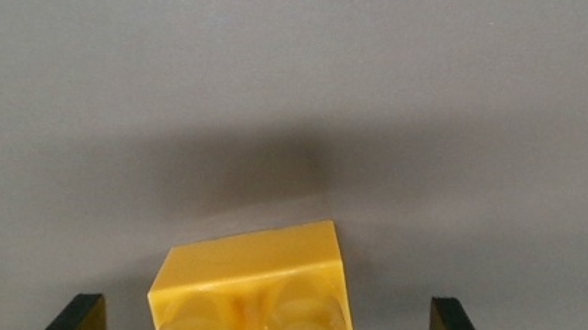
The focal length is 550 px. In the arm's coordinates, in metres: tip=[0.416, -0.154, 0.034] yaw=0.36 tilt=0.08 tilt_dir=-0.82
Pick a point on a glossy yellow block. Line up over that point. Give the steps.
Glossy yellow block: pixel (258, 296)
Spot straight below the gripper: (270, 308)
Gap right in the picture ≈ -0.004 m
Gap up in the picture ≈ 0.000 m
Picture right, in the arm's axes = (cos(yaw), sin(yaw)) = (cos(0.36), sin(0.36)) = (0.936, 0.352)
Picture up, in the arm's axes = (-sin(yaw), cos(yaw)) = (-0.352, 0.936)
Move = gap right · picture right + gap up · picture up = -0.004 · (0.936, 0.352) + 0.000 · (-0.352, 0.936) = (-0.004, -0.001) m
Goal = tip + move = (0.416, -0.154) + (-0.004, -0.001) = (0.412, -0.155) m
Distance to move = √((-0.004)² + (-0.001)²) = 0.004 m
Lined up already (within 0.02 m)? 0.004 < 0.02, so yes
